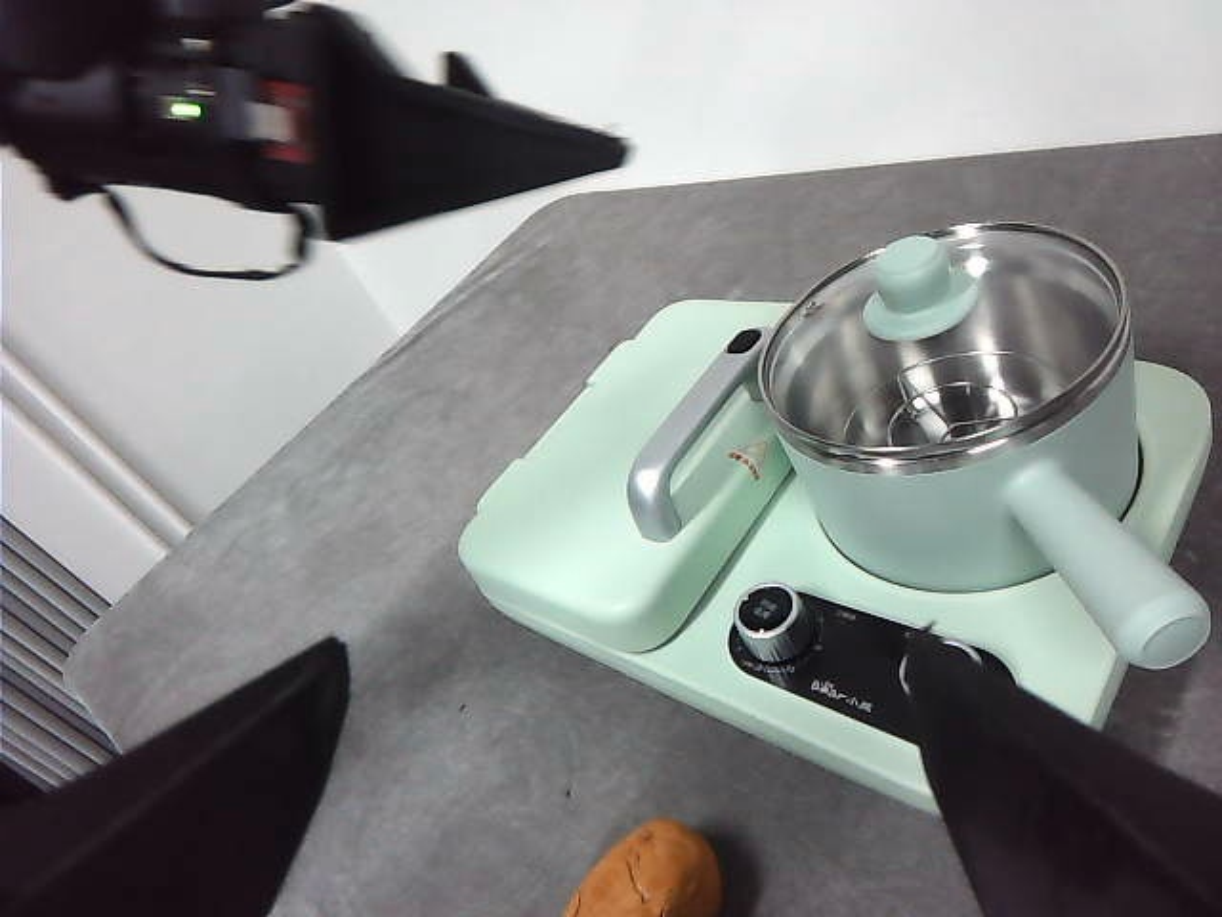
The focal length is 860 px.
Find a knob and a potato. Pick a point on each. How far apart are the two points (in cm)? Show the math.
Knob: at (774, 621), depth ≈ 40.0 cm
Potato: at (659, 874), depth ≈ 37.0 cm
Offset across the image ≈ 11.5 cm
Depth offset = 40.0 - 37.0 = 3.0 cm
Total distance = sqrt(offset across the image^2 + depth offset^2) = sqrt(11.5^2 + 3.0^2) = 11.9 cm
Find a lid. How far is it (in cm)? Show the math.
Position in the image: (951, 344)
Opposite edges: (908, 237), (981, 452)
Span in the image = sqrt((981 - 908)^2 + (452 - 237)^2) = 227 px
Actual span ≈ 9.6 cm
Distance from the camera = focal length * actual span / span in the image = 860 * 9.6 / 227 = 36.4 cm
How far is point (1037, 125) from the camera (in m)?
0.73
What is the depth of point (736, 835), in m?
0.41
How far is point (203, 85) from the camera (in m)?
0.27
